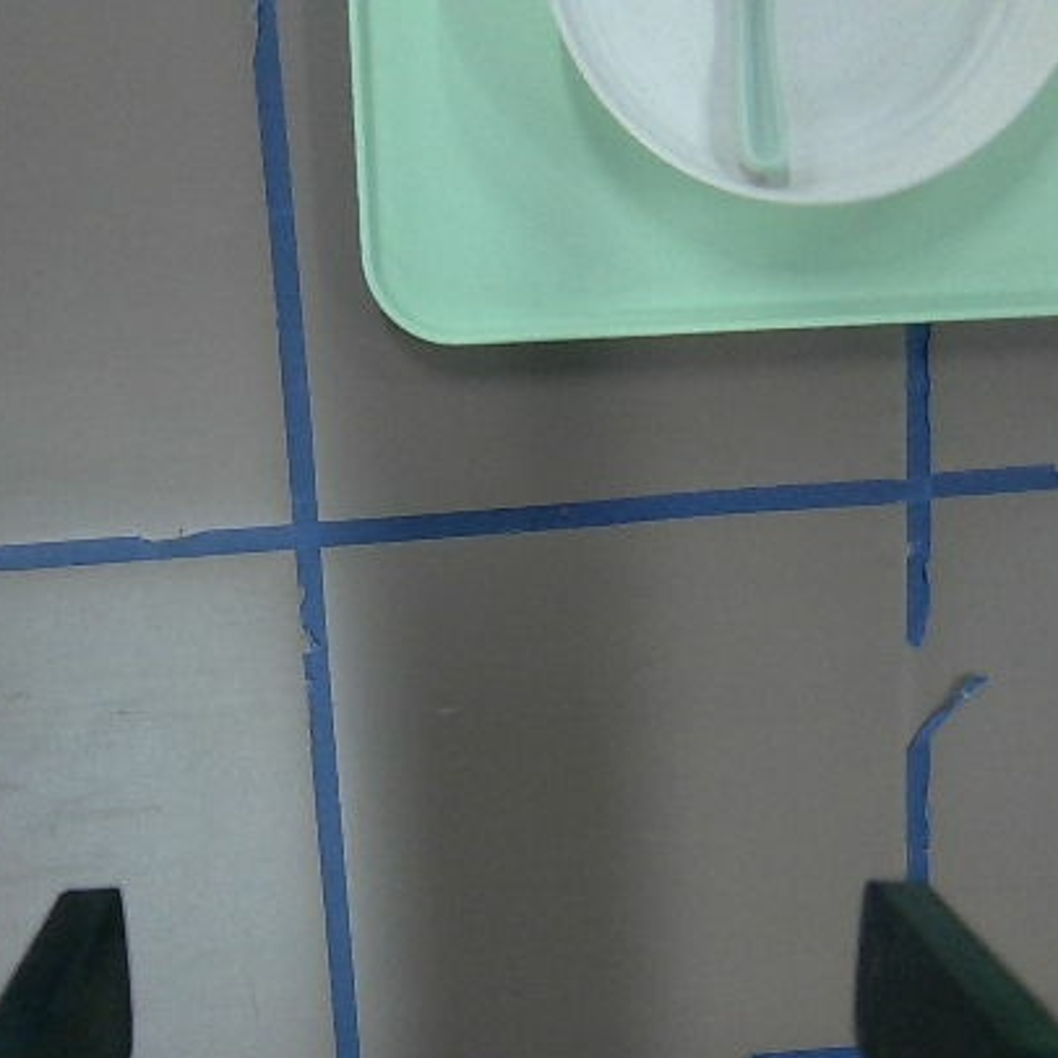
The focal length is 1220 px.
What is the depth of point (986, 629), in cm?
48.5
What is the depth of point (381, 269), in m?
0.46
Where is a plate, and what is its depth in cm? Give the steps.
Location: (902, 79)
Opposite edges: (603, 102), (1030, 102)
Size in pixels = 1030 - 603 = 427 px
Real size: about 15.5 cm
Depth = focal length * real size / size in pixels = 1220 * 15.5 / 427 = 44.3 cm
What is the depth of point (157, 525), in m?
0.47
